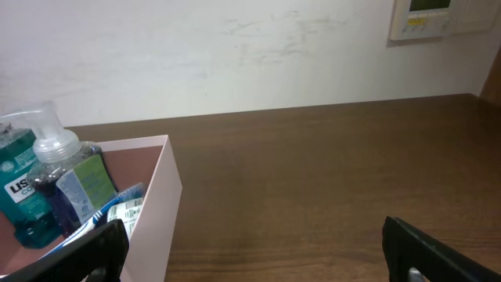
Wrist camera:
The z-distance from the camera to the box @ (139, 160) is 352 millimeters.
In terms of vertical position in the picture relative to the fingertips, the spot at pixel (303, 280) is further down.
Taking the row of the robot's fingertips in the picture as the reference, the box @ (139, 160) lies above it.
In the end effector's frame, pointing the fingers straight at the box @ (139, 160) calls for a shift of 153 millimeters left and 101 millimeters down.
